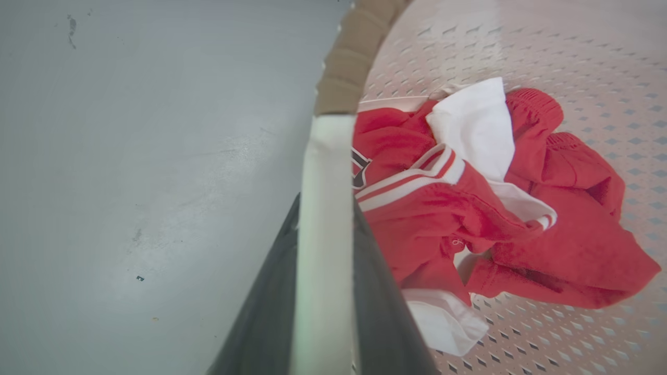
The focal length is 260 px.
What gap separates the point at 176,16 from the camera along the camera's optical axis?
1.146 feet

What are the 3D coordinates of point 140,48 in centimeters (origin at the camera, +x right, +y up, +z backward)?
(-26.7, 18.2, -34.5)

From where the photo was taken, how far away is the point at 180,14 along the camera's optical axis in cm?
35.0

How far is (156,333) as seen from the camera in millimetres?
335

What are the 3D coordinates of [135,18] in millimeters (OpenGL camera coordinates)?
(-274, 225, -343)

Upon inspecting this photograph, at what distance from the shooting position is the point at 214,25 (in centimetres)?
35.8

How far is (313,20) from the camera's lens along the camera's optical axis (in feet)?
1.207

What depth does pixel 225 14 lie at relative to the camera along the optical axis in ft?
1.180

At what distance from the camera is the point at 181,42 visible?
35.1cm

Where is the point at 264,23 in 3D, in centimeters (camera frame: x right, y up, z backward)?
(-9.8, 22.7, -36.7)

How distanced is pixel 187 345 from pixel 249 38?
1.442 ft

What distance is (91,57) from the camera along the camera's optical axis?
1.102 feet

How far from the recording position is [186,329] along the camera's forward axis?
13.49 inches
